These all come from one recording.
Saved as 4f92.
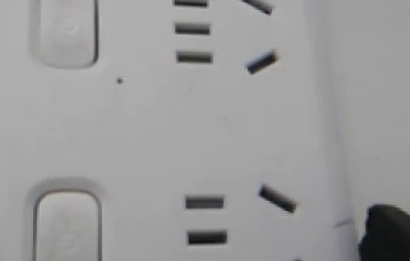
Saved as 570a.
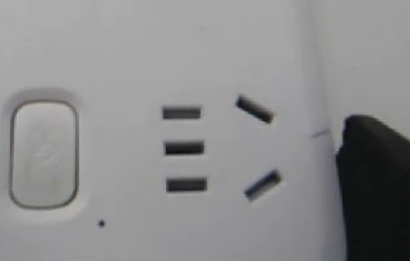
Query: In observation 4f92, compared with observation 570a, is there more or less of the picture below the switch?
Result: Less
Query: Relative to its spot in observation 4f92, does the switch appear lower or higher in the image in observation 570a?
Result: Higher
